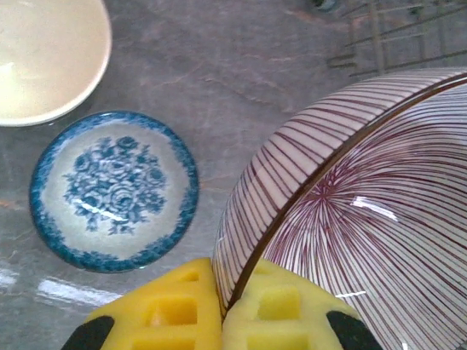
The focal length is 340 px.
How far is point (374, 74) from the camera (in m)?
0.399
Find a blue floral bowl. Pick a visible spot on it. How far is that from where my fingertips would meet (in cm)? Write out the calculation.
Where the fingertips would meet: pixel (229, 274), depth ≈ 9.4 cm
Blue floral bowl: pixel (114, 186), depth ≈ 28.2 cm
Forward = object depth - fingertip depth = 28.2 - 9.4 = 18.8 cm
Right of the fingertips ≈ -9.4 cm
Down from the fingertips ≈ -0.5 cm
Total distance = √(forward² + right² + down²) = √(18.8² + (-9.4)² + (-0.5)²) = 21.0 cm
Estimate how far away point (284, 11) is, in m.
0.349
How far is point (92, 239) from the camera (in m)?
0.258
